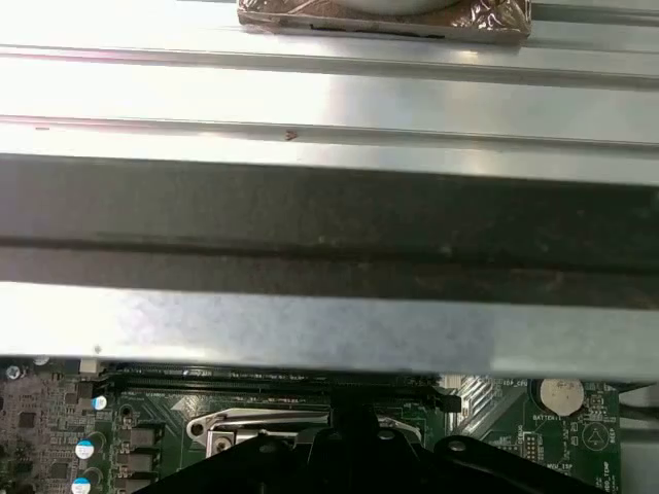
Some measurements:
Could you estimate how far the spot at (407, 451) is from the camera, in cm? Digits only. 10.5
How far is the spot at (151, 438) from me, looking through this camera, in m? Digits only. 0.171
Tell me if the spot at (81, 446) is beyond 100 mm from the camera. yes
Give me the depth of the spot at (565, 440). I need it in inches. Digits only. 7.2
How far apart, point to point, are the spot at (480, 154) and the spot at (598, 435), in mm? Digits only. 148
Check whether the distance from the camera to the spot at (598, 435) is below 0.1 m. no
